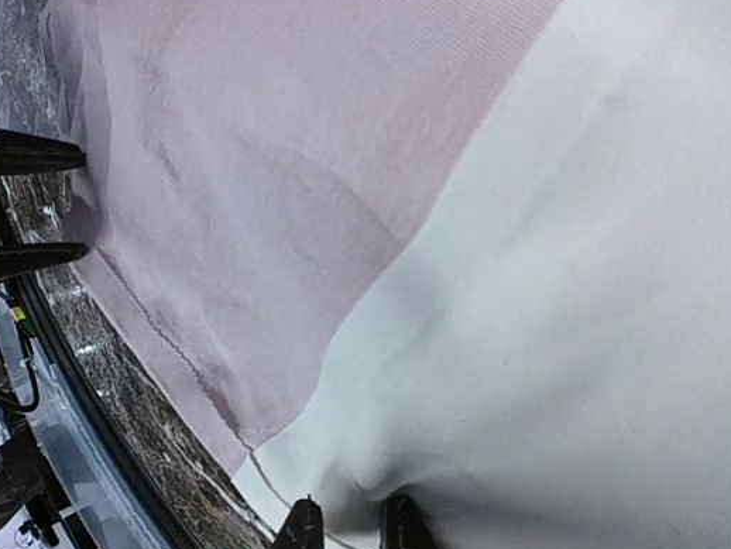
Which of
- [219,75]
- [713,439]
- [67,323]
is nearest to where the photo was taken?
[713,439]

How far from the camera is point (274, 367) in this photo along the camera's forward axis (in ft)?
0.34

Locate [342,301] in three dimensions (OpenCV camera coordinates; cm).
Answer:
(-0.4, 0.5, 8.6)

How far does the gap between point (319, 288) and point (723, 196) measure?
0.220 feet

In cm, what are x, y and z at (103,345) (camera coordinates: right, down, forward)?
(-11.6, 3.0, 19.2)

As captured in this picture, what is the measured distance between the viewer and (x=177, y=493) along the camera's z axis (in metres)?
0.19

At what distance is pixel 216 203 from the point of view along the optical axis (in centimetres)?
10.1

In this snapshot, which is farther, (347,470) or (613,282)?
(347,470)

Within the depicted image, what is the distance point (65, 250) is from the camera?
0.14 metres

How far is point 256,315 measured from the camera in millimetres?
104

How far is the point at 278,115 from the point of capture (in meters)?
0.08

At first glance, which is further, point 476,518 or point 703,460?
point 476,518

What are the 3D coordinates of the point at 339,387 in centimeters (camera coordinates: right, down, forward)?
(-0.5, 2.2, 9.2)

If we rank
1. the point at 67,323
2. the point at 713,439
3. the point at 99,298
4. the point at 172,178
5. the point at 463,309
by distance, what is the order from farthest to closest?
1. the point at 67,323
2. the point at 99,298
3. the point at 172,178
4. the point at 463,309
5. the point at 713,439

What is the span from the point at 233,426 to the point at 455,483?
72 mm

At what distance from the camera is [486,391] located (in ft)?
0.23

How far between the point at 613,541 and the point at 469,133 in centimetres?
6.5

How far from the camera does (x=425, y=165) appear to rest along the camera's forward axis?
0.222ft

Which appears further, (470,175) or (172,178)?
(172,178)

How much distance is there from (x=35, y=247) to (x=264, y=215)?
0.09 metres

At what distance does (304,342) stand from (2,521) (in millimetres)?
2192

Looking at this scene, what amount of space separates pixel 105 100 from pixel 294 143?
8.8cm

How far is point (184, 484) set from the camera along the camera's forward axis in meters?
0.17
